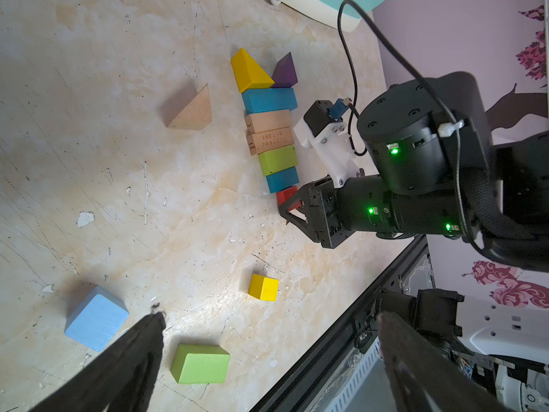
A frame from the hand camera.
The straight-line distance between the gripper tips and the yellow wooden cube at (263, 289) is 19.0 cm.
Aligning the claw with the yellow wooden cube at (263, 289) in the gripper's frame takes 0.4 cm left and 13.0 cm down.
